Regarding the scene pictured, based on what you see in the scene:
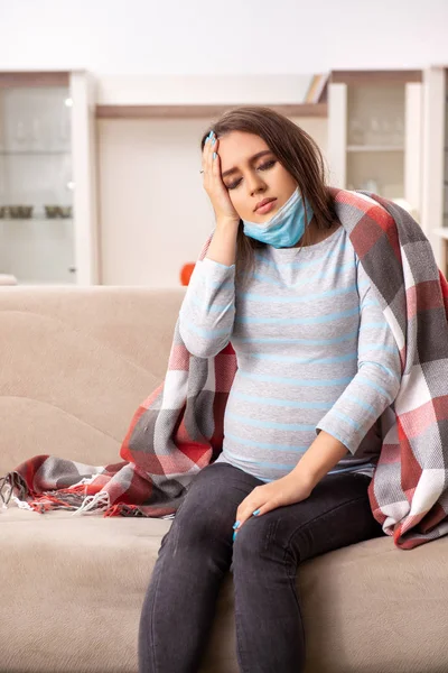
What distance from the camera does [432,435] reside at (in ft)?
4.76

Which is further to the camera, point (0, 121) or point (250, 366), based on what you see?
point (0, 121)

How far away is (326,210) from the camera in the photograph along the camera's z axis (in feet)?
5.06

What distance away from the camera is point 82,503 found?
1.74 meters

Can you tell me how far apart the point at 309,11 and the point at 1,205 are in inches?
86.4

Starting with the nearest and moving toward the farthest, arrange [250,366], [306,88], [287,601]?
[287,601] < [250,366] < [306,88]

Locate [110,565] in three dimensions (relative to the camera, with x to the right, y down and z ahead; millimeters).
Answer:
(-187, 377, 1469)

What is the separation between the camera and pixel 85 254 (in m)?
5.23

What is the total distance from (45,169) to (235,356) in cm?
392

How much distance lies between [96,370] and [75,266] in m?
3.41

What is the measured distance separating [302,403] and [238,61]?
4306mm

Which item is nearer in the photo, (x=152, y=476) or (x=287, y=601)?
(x=287, y=601)

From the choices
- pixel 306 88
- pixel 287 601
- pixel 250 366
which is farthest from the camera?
pixel 306 88

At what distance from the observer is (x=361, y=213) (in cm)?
152

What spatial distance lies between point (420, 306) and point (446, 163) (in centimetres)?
387

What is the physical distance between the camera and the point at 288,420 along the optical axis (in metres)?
1.51

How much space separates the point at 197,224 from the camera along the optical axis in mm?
5578

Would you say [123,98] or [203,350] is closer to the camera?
[203,350]

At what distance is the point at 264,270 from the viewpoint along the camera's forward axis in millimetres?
1563

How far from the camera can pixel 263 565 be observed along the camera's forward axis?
51.6 inches

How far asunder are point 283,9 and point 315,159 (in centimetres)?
418

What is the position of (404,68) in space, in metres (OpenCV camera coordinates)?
(1.04, -1.54, 5.15)

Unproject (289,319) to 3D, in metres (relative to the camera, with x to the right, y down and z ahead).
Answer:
(0.11, -0.03, 1.51)
